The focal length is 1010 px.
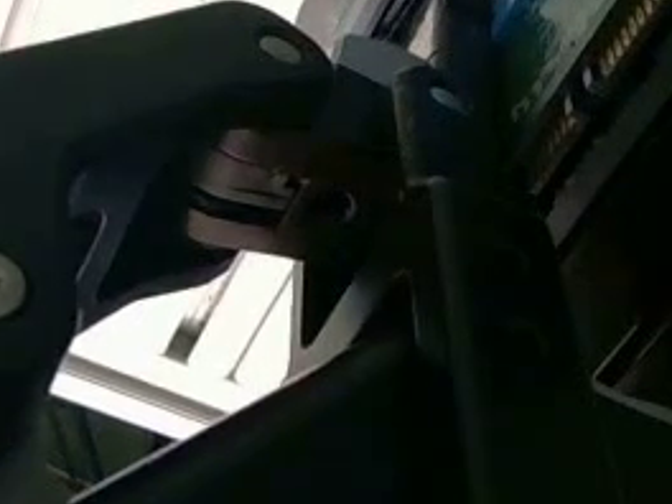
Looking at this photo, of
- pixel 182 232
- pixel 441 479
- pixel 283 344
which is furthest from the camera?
pixel 283 344

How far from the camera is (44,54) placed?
0.094 metres

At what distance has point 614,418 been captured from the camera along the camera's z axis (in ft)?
0.296

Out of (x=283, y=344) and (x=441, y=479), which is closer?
(x=441, y=479)

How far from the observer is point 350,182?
0.381 feet

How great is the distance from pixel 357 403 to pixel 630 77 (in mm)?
48

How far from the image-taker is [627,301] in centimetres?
11.7

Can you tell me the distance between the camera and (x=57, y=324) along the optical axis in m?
0.072

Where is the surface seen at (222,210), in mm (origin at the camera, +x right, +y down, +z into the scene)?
(-12, -5, 110)

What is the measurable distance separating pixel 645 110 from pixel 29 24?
0.222 m

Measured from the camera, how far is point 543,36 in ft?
0.408

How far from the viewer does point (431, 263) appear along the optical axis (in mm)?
88

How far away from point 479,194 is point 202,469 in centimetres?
4.0

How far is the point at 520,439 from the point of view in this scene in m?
0.073

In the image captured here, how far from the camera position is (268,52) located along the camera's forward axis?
108mm

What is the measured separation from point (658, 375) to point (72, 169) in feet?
0.228

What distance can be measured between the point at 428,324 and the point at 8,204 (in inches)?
1.34

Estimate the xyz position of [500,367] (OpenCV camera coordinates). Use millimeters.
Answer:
(13, 9, 79)

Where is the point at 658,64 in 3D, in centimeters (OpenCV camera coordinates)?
(3.4, -1.9, 10.1)

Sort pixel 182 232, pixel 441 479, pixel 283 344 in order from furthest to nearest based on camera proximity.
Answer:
pixel 283 344, pixel 182 232, pixel 441 479

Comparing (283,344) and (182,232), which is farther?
(283,344)

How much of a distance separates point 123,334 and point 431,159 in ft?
0.873
